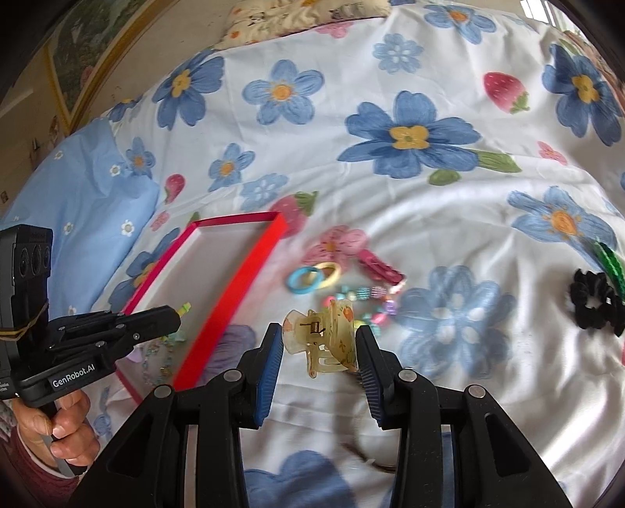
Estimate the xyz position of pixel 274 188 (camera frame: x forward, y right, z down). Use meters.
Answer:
(0.448, -0.084, -0.155)

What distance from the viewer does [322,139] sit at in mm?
468

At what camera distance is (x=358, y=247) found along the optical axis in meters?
0.27

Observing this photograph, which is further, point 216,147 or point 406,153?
point 216,147

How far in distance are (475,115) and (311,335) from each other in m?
0.54

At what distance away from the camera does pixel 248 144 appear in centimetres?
51.2

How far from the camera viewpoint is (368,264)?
234mm

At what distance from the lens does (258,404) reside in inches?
2.80

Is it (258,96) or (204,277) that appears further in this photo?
(258,96)

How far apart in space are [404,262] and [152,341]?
0.32m

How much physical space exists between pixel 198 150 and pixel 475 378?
0.72m

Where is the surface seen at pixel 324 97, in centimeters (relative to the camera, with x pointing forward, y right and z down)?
(42.1, 1.5, -36.6)

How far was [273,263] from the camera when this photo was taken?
30.2 centimetres

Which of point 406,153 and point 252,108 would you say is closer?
point 406,153

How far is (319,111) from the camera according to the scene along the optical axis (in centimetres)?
43.8

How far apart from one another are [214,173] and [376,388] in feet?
2.05

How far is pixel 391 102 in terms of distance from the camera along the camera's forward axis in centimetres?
39.9

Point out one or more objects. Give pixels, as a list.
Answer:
- green clip (611, 266)
